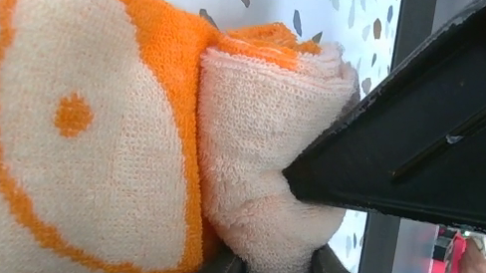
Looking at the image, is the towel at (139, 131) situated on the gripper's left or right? Confirmed: left.
